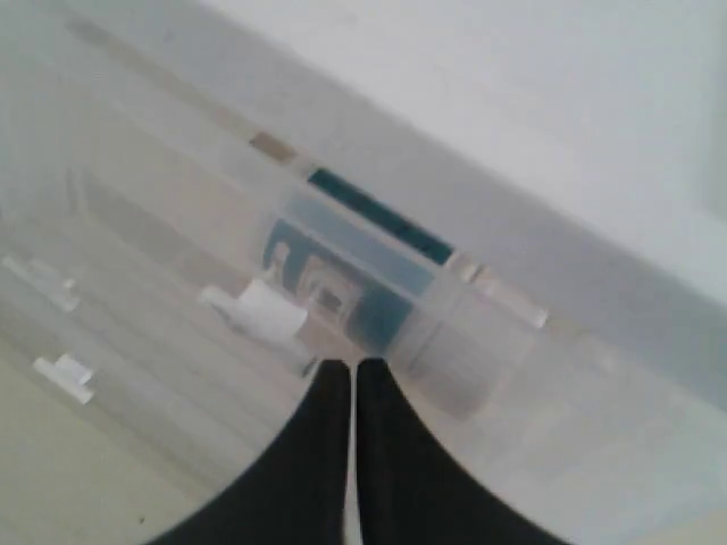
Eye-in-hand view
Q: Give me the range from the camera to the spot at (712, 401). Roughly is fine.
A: 4 inches
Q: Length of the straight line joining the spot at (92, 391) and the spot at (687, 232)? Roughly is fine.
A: 10 inches
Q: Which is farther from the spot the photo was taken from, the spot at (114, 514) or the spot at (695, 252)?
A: the spot at (114, 514)
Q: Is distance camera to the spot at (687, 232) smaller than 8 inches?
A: yes
